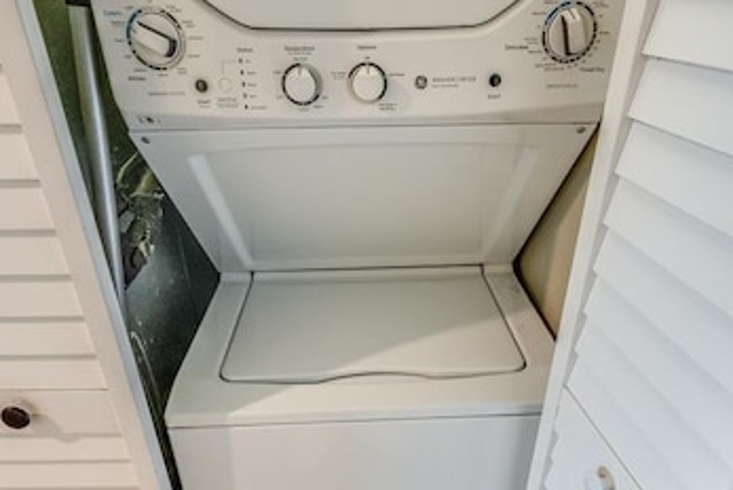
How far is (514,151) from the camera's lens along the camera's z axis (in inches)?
37.7

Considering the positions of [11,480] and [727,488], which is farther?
[11,480]

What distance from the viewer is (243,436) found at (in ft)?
2.99

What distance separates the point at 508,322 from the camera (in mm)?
1088

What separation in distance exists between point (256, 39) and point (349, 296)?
551 millimetres

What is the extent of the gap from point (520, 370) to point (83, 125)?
794 millimetres

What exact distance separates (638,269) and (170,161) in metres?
0.71

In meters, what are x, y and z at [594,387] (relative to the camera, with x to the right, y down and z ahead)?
(0.30, 0.19, 0.73)

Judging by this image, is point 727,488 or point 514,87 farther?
point 514,87

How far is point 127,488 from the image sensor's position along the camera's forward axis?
3.05 feet

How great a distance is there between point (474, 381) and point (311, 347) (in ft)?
0.97

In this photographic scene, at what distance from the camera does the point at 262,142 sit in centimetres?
90

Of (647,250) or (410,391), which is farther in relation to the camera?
(410,391)

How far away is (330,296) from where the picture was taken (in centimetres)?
118

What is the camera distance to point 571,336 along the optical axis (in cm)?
79

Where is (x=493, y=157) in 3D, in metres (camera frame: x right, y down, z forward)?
(0.22, -0.14, 0.97)

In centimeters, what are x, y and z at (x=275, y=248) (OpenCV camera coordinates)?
(-18, 1, 119)

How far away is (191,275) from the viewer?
1357mm

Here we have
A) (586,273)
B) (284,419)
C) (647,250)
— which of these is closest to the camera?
(647,250)

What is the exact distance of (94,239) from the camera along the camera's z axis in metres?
0.73

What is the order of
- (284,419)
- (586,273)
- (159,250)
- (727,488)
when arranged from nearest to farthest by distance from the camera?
(727,488) → (586,273) → (284,419) → (159,250)

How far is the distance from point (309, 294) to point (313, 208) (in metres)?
0.21

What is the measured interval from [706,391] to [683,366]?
1.4 inches
